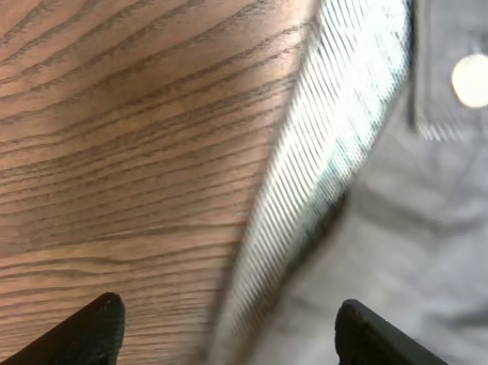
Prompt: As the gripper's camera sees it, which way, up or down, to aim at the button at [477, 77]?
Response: up

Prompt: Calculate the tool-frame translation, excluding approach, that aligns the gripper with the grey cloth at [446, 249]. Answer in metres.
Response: right: 0.098, down: 0.021

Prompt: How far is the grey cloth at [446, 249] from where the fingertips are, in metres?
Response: 0.117

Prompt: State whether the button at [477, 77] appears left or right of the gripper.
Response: right

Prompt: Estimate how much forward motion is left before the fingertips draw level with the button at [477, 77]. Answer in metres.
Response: 0.068

